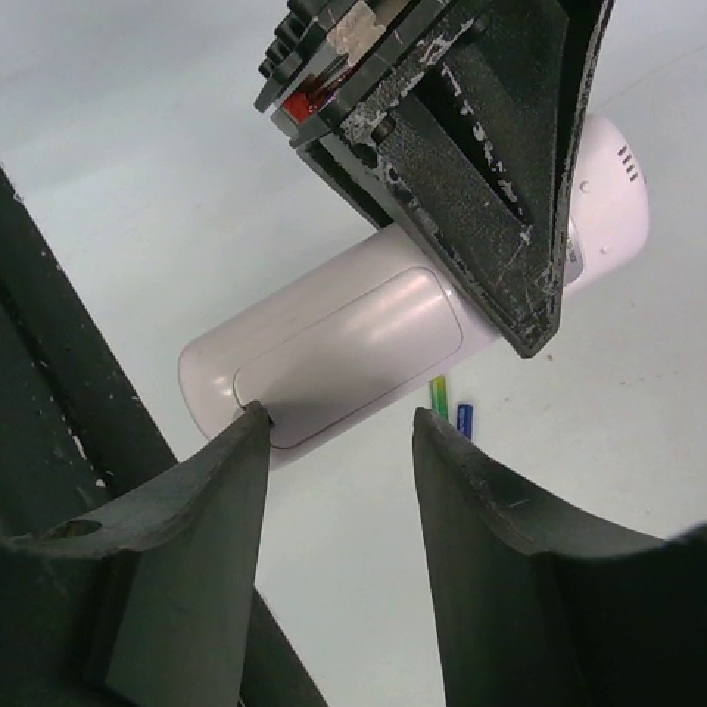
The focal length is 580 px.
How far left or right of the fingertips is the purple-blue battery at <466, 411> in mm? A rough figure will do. 80 millimetres to the right
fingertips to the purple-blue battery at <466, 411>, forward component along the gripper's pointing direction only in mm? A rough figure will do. roughly 125 millimetres
